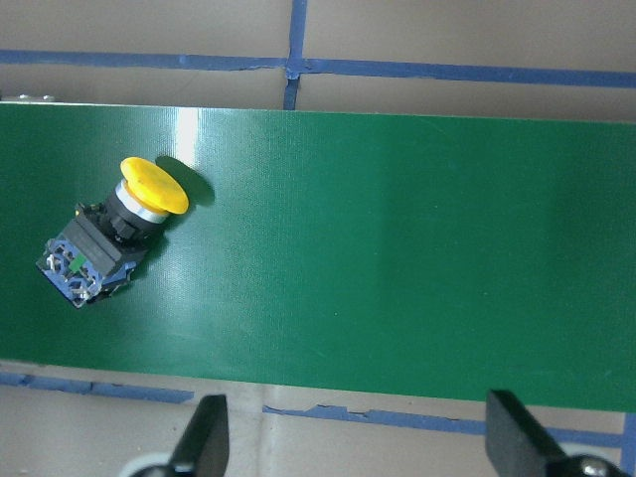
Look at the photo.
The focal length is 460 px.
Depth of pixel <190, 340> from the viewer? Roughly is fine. 26 cm
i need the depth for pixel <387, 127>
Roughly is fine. 24 cm
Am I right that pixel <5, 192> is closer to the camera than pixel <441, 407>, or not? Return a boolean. True
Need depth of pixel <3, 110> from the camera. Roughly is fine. 26 cm
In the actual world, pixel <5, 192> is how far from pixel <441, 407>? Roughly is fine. 30 cm
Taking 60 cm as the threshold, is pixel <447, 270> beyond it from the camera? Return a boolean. False
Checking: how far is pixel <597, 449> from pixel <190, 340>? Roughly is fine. 28 cm
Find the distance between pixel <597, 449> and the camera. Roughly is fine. 31 cm
